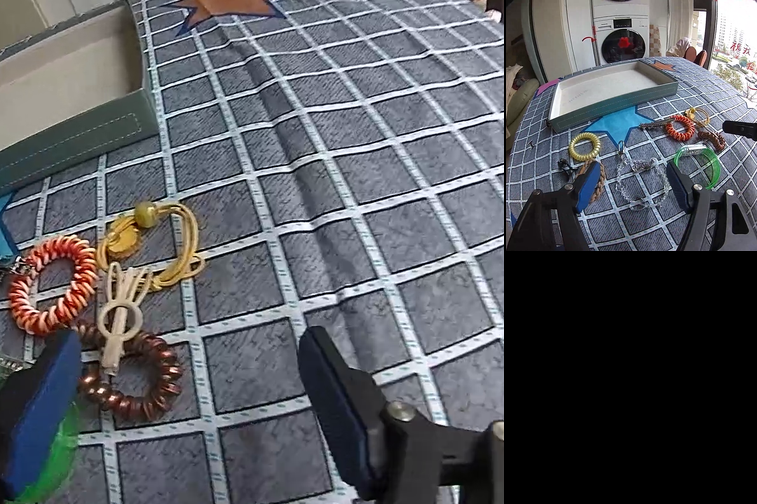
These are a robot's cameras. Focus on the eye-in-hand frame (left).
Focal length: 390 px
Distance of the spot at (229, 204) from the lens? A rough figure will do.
I'd estimate 20 cm.
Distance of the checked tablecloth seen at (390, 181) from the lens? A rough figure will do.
I'd estimate 19 cm.
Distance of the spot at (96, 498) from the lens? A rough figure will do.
I'd estimate 13 cm.
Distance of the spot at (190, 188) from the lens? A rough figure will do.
I'd estimate 21 cm.
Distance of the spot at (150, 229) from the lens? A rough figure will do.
I'd estimate 20 cm.
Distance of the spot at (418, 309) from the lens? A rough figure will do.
I'd estimate 15 cm.
